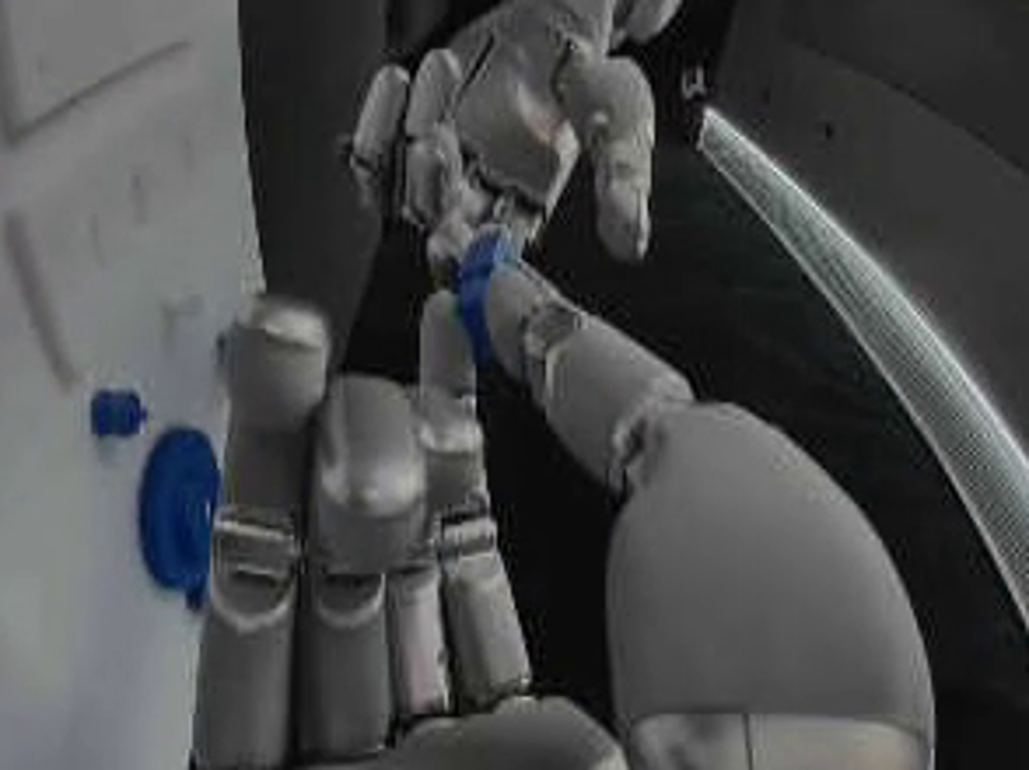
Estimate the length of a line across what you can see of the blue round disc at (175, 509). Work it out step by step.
Physical span ≈ 6.0 cm
Edges: (165, 590), (187, 427)
Span in pixels = sqrt((187 - 165)^2 + (590 - 427)^2) = 164 px
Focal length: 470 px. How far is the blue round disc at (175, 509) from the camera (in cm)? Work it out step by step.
Depth = focal length * physical span / span in pixels = 470 * 6.0 / 164 = 17.2 cm
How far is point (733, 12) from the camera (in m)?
2.205
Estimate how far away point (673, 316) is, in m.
1.391
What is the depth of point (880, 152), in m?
1.422
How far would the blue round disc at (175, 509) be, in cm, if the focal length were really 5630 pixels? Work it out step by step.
Depth = focal length * physical span / span in pixels = 5630 * 6.0 / 164 = 206.0 cm
